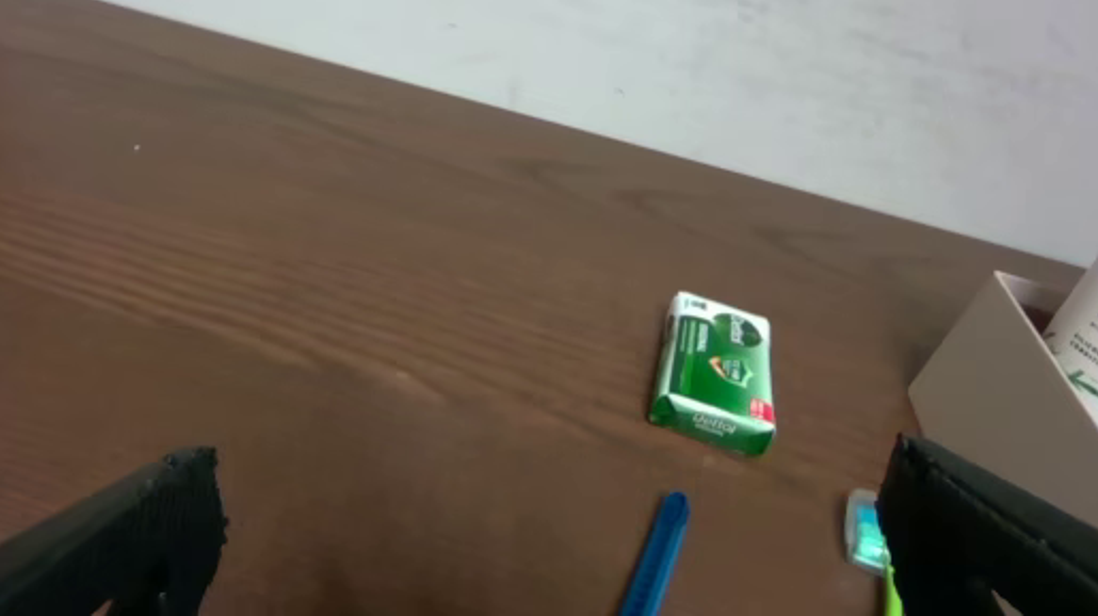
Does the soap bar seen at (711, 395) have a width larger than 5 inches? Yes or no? No.
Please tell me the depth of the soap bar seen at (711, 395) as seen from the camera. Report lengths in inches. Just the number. 13.0
